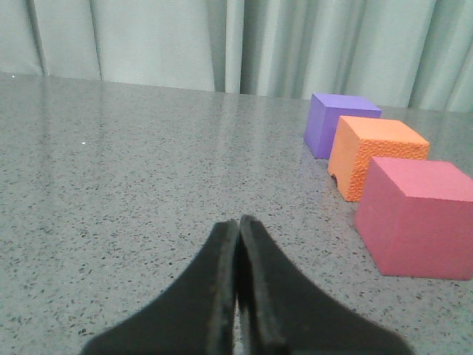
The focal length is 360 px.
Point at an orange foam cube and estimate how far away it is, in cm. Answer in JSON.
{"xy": [363, 138], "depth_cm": 29.6}
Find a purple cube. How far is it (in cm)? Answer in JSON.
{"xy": [327, 106], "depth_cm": 37.8}
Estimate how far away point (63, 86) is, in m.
0.565
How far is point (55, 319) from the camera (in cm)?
18.1
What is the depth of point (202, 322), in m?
0.064
